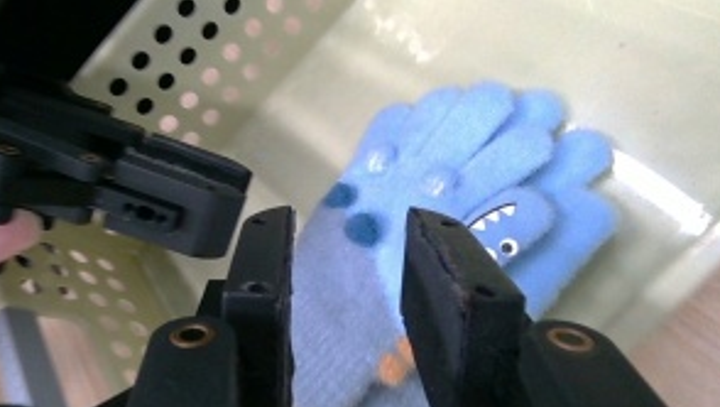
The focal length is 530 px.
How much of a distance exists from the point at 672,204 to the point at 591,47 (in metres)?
0.069

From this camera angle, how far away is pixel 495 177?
0.189 meters

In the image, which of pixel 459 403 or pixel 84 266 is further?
pixel 84 266

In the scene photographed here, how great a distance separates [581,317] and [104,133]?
173 mm

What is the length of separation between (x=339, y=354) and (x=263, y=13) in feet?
0.528

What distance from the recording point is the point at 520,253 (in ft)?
0.578

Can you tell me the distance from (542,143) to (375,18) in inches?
4.59

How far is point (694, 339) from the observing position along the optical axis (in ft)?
0.546

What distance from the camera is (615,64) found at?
0.683 feet

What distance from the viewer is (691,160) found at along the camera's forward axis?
18.6 cm

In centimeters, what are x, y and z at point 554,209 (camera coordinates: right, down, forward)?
(6.3, 0.2, 18.3)

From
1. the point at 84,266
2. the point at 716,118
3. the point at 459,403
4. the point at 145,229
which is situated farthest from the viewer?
the point at 84,266

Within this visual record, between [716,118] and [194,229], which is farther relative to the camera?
[716,118]

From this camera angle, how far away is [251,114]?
0.276 m

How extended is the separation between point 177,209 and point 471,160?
0.104m

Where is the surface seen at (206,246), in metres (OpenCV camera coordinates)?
(-0.048, 0.014, 0.164)

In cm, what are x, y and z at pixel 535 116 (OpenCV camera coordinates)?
(6.3, -3.2, 20.5)

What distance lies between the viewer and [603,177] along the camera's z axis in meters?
0.195

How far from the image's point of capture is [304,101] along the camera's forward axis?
10.56 inches

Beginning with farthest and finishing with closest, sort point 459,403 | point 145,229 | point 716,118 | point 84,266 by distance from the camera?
point 84,266 > point 716,118 > point 145,229 > point 459,403

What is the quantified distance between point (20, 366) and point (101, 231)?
10.1cm

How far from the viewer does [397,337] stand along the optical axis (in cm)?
17.0

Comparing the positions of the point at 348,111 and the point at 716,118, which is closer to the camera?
the point at 716,118
